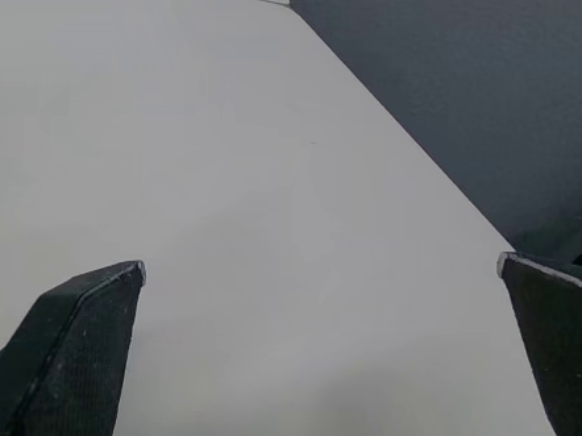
Q: In terms of depth, which comes first from the camera: the point at (332, 401) or the grey wall @ (490, 36)?
A: The point at (332, 401).
Q: is the point at (77, 357) further away than 10 cm from cam
Yes or no?
A: No.
Q: What distance is there between the point at (552, 25) and the grey wall @ (490, 36) (cm)? No need to be exact.
A: 6 cm.
Q: Which of the point at (335, 75) or the point at (113, 397) is the shorter distance from the camera?
A: The point at (113, 397).
Q: Which of the point at (113, 315) and the point at (5, 353) is at the front, depth-wise?
A: The point at (5, 353).
Q: What is the distance between the camera and the point at (552, 25) (cm)? No need to be exact.
A: 49 cm.
